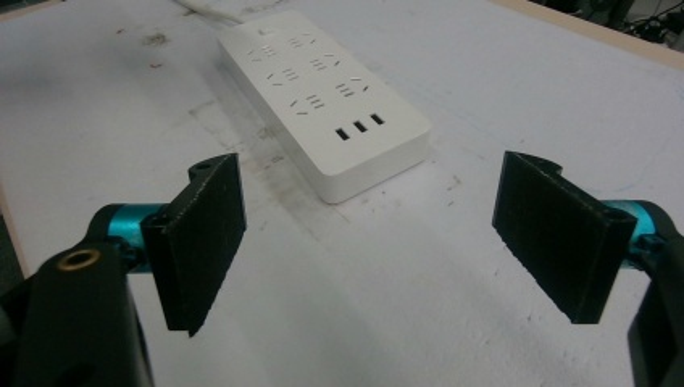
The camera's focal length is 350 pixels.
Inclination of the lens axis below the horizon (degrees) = 51
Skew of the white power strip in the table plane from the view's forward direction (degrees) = 30
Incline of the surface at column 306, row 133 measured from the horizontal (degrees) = 1
